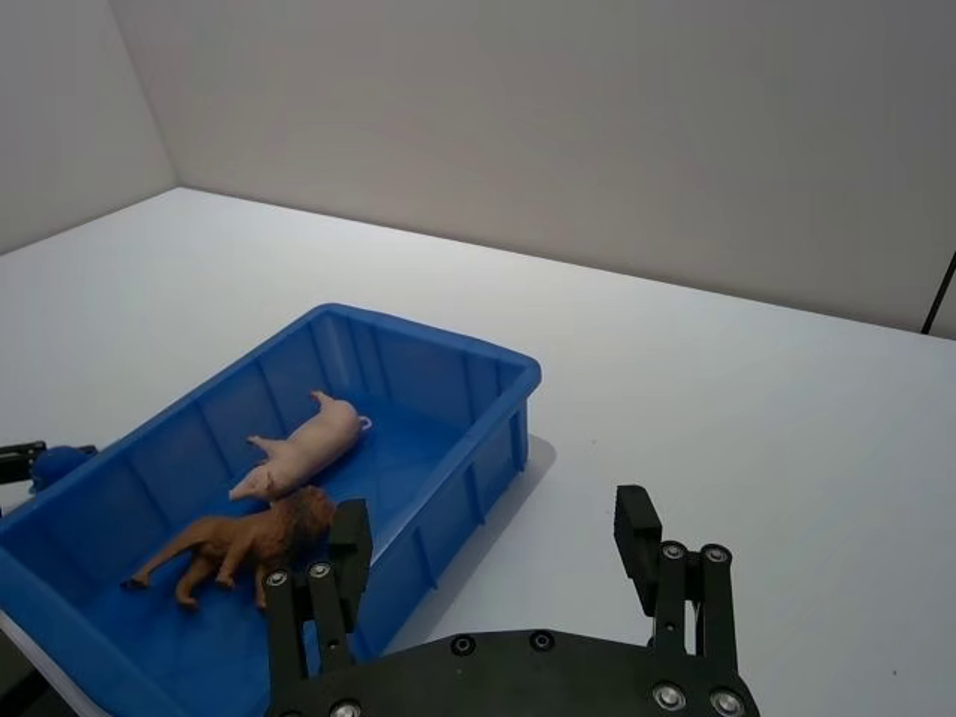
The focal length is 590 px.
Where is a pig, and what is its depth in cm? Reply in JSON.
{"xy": [320, 441], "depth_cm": 36.4}
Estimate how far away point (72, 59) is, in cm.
74.0
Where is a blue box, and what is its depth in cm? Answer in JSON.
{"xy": [442, 395], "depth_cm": 38.8}
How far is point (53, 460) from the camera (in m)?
0.339
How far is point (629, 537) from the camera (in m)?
0.157
